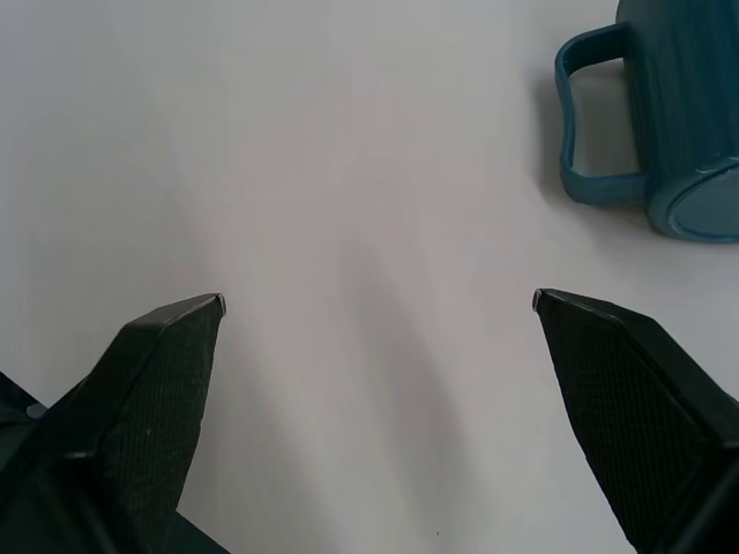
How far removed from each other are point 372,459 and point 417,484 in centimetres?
1.6

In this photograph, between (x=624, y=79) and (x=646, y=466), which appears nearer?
(x=646, y=466)

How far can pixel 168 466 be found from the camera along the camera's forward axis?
0.07m

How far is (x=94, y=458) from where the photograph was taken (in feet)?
0.17

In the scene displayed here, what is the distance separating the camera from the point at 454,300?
16.9 centimetres

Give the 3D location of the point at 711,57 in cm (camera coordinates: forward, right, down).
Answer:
(13.0, 10.1, -6.3)

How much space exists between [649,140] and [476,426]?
4.54 inches

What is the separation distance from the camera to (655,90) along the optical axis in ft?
0.50

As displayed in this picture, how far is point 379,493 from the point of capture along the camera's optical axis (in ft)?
0.48

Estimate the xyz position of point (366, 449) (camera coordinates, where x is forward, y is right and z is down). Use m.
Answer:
(0.151, 0.001, 0.058)

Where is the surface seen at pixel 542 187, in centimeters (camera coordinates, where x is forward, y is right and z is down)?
(18.3, 7.3, -3.6)

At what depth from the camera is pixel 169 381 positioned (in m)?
0.07

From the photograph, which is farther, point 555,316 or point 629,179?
point 629,179

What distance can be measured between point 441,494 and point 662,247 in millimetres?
124

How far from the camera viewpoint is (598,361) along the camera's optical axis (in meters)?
0.08

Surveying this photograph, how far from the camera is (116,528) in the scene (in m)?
0.06

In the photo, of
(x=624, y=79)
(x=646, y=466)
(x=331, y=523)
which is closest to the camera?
(x=646, y=466)

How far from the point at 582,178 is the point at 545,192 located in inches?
0.72

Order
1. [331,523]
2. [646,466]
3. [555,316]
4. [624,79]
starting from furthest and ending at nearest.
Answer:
[624,79]
[331,523]
[555,316]
[646,466]

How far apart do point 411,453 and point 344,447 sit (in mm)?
22

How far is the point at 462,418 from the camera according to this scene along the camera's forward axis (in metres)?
0.15

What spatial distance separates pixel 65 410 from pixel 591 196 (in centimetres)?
17.3

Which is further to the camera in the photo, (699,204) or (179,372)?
(699,204)
